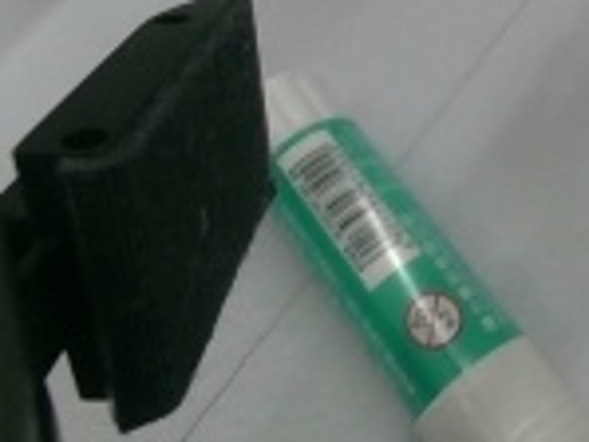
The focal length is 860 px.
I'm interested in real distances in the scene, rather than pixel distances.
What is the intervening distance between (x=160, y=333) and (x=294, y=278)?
0.325ft

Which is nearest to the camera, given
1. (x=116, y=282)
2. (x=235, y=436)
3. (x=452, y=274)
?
(x=116, y=282)

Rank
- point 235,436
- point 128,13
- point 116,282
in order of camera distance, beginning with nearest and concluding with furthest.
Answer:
1. point 116,282
2. point 235,436
3. point 128,13

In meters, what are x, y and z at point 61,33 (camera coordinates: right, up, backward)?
(-0.055, 0.046, -0.223)

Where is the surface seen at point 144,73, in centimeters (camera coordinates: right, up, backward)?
(-1.5, 1.6, -9.3)

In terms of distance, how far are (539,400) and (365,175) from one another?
0.171 feet

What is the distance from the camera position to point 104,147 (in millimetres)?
81

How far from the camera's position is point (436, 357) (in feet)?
0.486

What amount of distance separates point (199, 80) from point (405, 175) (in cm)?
10.0

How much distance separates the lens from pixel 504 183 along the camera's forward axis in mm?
182

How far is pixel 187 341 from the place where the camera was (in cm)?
9.3

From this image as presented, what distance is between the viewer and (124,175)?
0.080 m

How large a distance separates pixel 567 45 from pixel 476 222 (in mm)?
49

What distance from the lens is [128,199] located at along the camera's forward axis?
3.18 inches

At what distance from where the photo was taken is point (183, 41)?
0.325ft

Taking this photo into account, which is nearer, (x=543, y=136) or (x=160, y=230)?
(x=160, y=230)

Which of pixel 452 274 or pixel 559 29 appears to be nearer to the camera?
pixel 452 274

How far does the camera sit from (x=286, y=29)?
0.209 m

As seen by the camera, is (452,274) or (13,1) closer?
(452,274)

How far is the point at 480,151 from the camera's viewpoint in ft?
0.609

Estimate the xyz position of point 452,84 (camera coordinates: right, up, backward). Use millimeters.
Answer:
(36, 31, -193)

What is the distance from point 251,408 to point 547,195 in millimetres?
74
